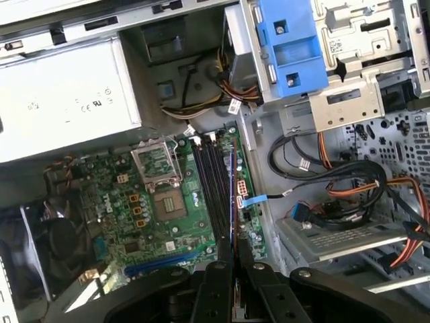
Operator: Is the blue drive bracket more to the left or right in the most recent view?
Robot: right
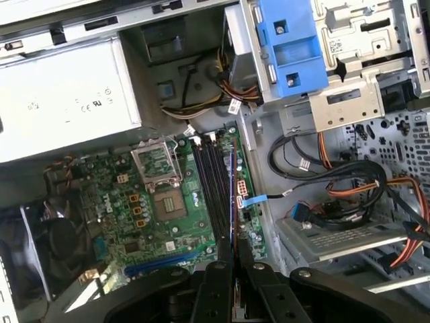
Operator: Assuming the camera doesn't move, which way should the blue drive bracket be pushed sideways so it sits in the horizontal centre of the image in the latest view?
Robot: left
